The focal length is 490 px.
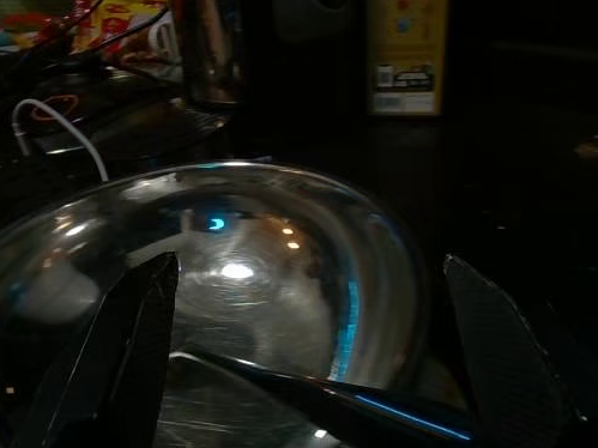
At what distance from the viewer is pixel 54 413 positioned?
0.212 feet

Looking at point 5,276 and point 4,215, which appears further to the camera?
point 4,215

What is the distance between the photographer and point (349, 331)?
0.16 meters

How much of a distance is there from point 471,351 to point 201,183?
0.15 metres

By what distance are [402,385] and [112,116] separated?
388mm

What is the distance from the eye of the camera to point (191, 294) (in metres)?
0.19

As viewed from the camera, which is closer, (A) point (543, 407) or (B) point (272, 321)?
(A) point (543, 407)

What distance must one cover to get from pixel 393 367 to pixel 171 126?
0.32 meters

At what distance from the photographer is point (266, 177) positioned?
0.22 m

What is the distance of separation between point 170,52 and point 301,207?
0.48 meters

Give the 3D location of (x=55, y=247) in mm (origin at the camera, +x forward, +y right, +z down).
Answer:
(201, -103, 10)

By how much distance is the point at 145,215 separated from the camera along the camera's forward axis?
215 millimetres

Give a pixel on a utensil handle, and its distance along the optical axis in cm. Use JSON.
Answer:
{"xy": [331, 401], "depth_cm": 11.5}

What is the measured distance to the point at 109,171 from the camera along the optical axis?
13.72 inches

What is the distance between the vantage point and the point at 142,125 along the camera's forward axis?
1.348 feet

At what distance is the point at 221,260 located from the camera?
202 millimetres

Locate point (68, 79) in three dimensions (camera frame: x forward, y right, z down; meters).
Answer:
(0.513, -0.252, -0.158)

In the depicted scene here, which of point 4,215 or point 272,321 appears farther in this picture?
point 4,215
